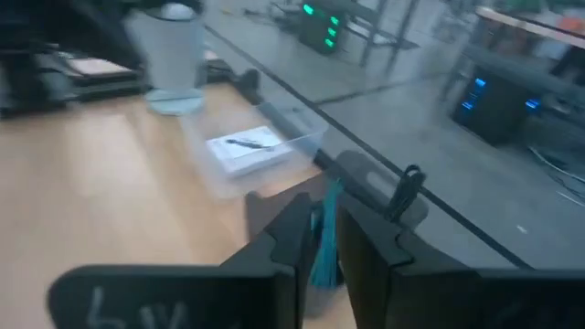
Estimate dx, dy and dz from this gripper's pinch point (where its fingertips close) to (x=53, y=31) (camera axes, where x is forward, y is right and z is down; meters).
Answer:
(0.120, -0.195, -0.122)

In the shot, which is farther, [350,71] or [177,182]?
[350,71]

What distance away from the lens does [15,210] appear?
352 millimetres

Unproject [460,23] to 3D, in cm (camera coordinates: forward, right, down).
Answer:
(264.8, 153.8, -126.7)

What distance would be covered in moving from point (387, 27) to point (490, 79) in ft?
3.89

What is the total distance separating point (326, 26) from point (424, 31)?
107.8 centimetres

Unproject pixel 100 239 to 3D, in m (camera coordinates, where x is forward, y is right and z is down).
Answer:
(0.342, -0.221, 0.089)

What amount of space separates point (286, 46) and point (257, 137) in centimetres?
336.3

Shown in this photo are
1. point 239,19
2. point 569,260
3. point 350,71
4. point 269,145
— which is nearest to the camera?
point 269,145

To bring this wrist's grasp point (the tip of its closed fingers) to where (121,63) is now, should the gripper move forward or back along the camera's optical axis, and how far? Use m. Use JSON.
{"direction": "forward", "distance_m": 0.136}

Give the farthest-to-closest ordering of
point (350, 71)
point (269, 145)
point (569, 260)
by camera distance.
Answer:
point (350, 71) > point (569, 260) > point (269, 145)

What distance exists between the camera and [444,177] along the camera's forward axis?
208.8 cm

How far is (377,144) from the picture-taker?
7.573ft

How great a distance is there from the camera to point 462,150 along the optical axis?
2.44 meters

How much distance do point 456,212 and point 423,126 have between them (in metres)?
1.08

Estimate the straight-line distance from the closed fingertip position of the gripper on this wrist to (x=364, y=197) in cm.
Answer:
33.8

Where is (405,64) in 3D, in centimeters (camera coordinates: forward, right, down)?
(312.9, 122.5, -105.2)

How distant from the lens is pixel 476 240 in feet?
5.44

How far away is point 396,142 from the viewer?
2.39 m

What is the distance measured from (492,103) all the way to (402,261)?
9.757ft

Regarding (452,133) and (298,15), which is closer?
(452,133)

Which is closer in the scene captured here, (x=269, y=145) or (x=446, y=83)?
(x=269, y=145)

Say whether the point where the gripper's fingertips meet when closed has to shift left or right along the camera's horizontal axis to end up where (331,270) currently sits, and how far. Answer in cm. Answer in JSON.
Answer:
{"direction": "right", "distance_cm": 3.7}

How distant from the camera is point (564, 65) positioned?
85.45 inches

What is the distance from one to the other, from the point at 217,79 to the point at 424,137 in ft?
7.38

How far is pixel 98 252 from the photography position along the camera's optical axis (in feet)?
1.08

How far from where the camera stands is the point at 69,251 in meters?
0.33
